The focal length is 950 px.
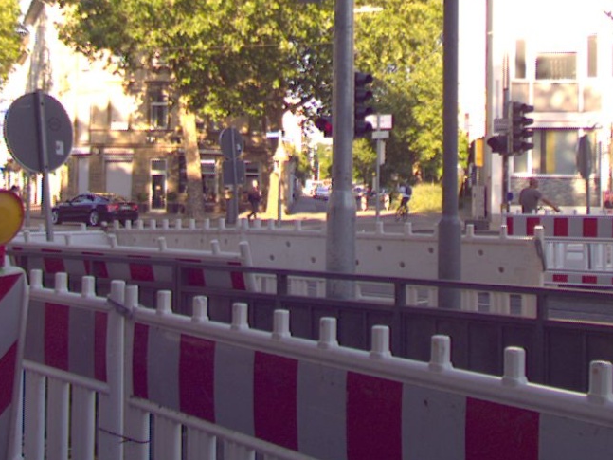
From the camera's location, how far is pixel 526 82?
124ft

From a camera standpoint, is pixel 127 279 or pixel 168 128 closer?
pixel 127 279

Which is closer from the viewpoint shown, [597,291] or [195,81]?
[597,291]

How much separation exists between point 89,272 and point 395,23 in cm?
4086

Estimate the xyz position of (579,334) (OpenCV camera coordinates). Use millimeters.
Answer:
(2821, 1036, 9951)

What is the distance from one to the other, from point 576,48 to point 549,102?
7.52 ft

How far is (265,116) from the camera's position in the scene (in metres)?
49.6

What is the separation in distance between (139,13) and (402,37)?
13921 mm

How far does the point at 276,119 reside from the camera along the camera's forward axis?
49.7 metres

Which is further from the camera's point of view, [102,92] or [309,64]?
[102,92]

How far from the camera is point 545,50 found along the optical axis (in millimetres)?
37724

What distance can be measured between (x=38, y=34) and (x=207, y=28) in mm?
47104

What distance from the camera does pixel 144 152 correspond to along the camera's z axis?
5290 cm

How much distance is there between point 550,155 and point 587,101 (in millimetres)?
2494

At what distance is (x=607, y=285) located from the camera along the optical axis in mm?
3833

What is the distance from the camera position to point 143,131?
53.0 m

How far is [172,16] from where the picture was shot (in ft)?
114

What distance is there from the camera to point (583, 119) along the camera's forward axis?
123 feet

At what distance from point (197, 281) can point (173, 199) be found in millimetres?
47901

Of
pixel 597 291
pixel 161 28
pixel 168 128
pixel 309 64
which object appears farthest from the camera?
pixel 168 128

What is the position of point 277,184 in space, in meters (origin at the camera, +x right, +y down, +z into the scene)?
(-1.59, -2.39, 50.05)

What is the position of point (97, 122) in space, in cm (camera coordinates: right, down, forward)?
(-1192, -594, 5304)

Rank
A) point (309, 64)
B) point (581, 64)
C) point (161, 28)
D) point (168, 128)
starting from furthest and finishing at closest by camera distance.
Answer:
point (168, 128) > point (309, 64) > point (581, 64) > point (161, 28)
